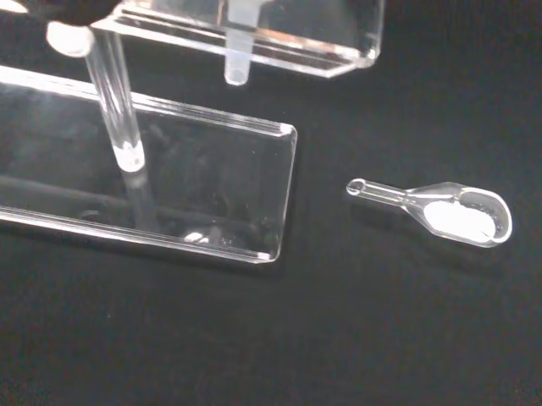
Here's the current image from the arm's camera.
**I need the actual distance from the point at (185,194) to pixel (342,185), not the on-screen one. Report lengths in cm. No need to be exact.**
approx. 10 cm

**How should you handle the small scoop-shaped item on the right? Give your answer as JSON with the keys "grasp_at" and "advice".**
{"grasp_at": "the narrow handle", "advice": "Grip it gently and keep it level so that the white contents don't spill."}

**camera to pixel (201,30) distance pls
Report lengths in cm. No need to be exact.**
approx. 15 cm

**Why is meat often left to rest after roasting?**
Resting lets the juices settle back through the meat, so less runs out when it is carved.

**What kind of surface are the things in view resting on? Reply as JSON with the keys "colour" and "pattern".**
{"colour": "black", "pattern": "plain"}

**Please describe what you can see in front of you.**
A clear scoop-shaped item with something white in its bowl lies on a dark surface at the right. To the left is a clear, shallow rectangular tray or lid, with a clear tube-like object extending over it from the top. Another clear container is partly visible along the top edge, with a translucent pale tube-like piece in front of it.

